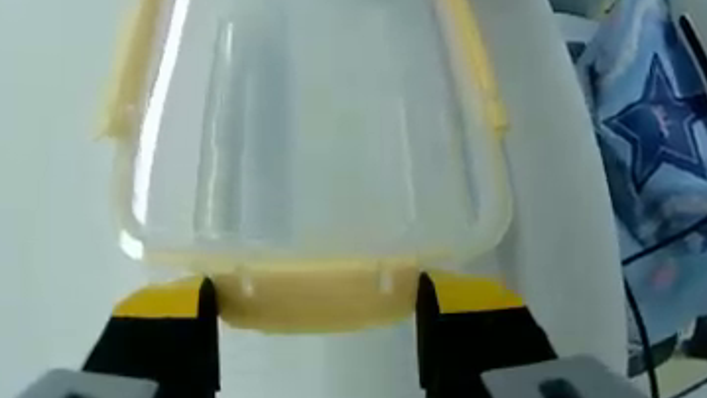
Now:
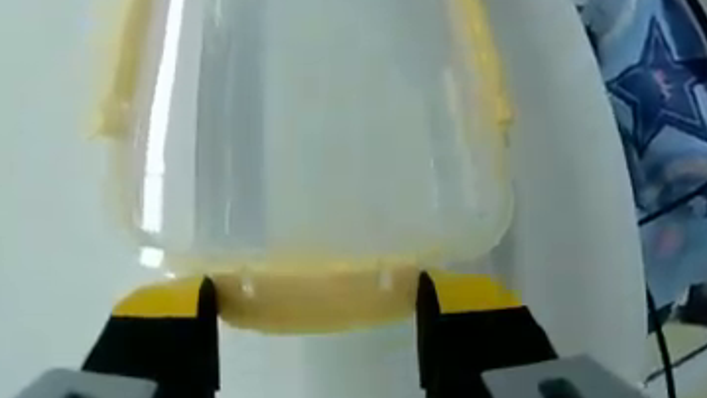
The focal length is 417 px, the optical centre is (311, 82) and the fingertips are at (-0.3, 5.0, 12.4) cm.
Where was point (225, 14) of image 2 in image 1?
[231, 31]
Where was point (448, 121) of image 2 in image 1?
[445, 133]
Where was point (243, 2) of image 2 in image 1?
[248, 21]
